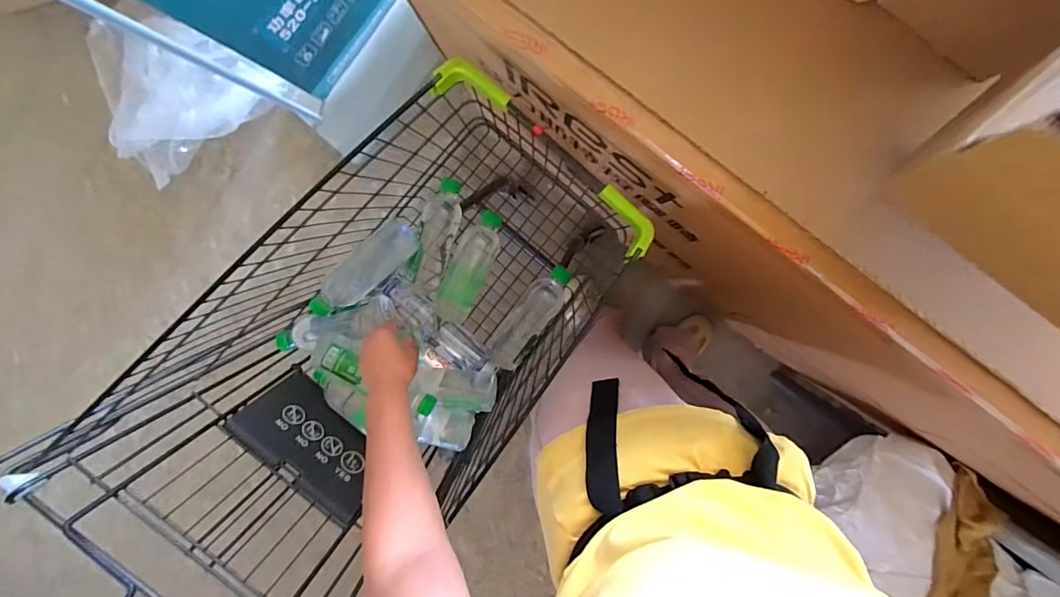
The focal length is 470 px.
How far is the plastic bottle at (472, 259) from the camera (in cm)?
79.6
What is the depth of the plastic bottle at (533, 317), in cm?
81.4
